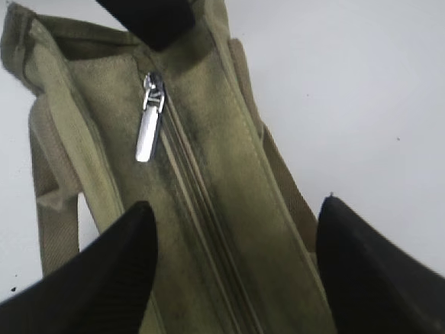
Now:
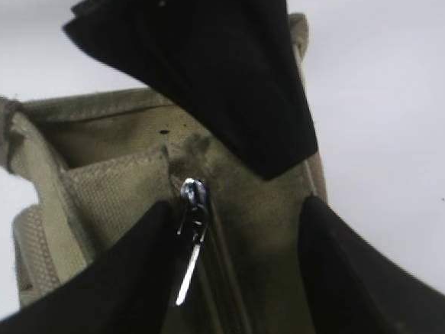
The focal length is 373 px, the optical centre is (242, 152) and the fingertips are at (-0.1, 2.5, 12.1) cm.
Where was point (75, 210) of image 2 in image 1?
[75, 85]
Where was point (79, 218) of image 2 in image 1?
[79, 90]
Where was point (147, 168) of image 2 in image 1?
[123, 65]
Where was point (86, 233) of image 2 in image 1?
[84, 101]
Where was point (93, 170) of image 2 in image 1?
[86, 63]
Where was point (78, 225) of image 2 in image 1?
[78, 95]
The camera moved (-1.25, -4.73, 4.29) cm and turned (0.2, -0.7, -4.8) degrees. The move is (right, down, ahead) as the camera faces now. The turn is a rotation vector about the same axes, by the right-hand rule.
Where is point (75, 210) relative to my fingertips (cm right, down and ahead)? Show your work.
Match in image 1: (75, 85)
Lens distortion: small
Corrected for the turn = (75, 85) rotated by (-0.2, 0.7, 4.8) degrees = (87, 73)
Parallax in y = 73 - 210 = -137 px
Pixels from centre = 73 - 152 = -79 px
Depth = (focal length · move down - pixels from centre · move ahead) / parallax = (373 · (-4.73) - (-79) · 4.29) / (-137) = (-1764.29 - (-338.91)) / (-137) = -1425.38 / (-137) = 10.4 cm
Right of the camera = (x - centre x) · depth / focal length = (75 - 242) · 10.4 / 373 = -4.7 cm
Down from the camera = (y - centre y) · depth / focal length = (210 - 152) · 10.4 / 373 = 1.6 cm
From the fingertips = (right, down, depth) - fingertips = (-4.7, 1.6, 10.4) - (-0.1, 2.5, 12.1) = (-4.6, -0.9, -1.7) cm
Is that point where the fingertips would close? maybe
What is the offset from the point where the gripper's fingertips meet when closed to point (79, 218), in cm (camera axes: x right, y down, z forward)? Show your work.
Match in image 1: (79, 90)
Lens distortion: small
Corrected for the turn = (79, 90) rotated by (-0.2, 0.7, 4.8) degrees = (90, 79)
Parallax in y = 79 - 218 = -139 px
Pixels from centre = 79 - 152 = -73 px
Depth = (focal length · move down - pixels from centre · move ahead) / parallax = (373 · (-4.73) - (-73) · 4.29) / (-139) = (-1764.29 - (-313.17)) / (-139) = -1451.12 / (-139) = 10.4 cm
Right of the camera = (x - centre x) · depth / focal length = (79 - 242) · 10.4 / 373 = -4.5 cm
Down from the camera = (y - centre y) · depth / focal length = (218 - 152) · 10.4 / 373 = 1.8 cm
From the fingertips = (right, down, depth) - fingertips = (-4.5, 1.8, 10.4) - (-0.1, 2.5, 12.1) = (-4.4, -0.7, -1.7) cm
Is that point where the fingertips would close? maybe
